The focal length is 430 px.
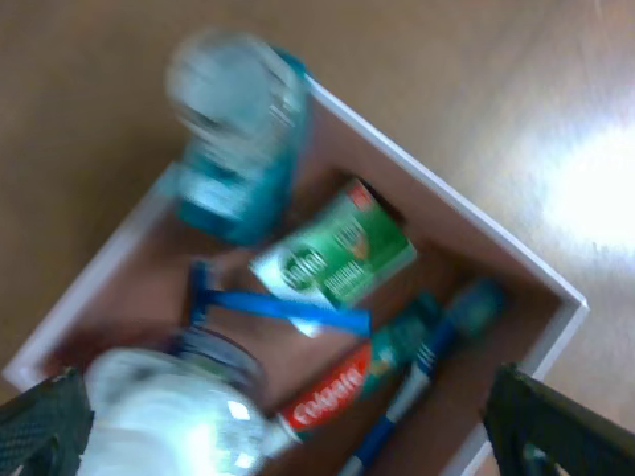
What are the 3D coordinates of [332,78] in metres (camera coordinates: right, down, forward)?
(0.010, -0.111, 0.300)

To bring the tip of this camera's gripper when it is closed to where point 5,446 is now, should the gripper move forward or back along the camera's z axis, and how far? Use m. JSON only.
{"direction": "back", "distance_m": 0.030}

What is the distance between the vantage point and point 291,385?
0.28 m

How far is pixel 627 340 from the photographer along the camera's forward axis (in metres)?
0.31

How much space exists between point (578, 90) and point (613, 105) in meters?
0.03

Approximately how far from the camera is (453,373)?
26.6cm

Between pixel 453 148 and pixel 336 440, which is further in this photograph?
pixel 453 148

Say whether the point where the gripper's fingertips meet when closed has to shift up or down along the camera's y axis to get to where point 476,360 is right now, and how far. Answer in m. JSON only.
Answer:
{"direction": "down", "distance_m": 0.037}

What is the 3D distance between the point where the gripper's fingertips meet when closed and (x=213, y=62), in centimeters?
8.5

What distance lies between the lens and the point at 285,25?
0.982ft

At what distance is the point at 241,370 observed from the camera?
9.29 inches

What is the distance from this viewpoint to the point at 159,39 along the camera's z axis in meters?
0.29

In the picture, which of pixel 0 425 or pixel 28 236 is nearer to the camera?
pixel 0 425

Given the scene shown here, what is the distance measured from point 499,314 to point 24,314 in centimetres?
30.6

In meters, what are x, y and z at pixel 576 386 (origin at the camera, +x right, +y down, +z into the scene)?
(0.176, 0.102, 0.302)

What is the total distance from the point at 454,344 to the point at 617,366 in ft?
0.40

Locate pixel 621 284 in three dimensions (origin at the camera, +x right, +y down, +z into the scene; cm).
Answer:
(21.0, 3.3, 30.9)

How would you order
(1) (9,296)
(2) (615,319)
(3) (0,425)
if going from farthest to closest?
(2) (615,319) > (1) (9,296) > (3) (0,425)

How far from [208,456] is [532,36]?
13.27 inches

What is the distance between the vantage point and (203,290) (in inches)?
10.87

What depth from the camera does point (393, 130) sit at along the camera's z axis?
0.990 ft

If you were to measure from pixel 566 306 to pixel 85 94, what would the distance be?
31.8cm

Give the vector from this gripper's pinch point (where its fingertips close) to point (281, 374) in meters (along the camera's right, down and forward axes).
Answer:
(-0.017, 0.056, 0.187)

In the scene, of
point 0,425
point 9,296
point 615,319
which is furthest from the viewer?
point 615,319

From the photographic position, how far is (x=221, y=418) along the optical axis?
0.17 meters

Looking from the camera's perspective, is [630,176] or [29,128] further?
[630,176]

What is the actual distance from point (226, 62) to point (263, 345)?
0.680 ft
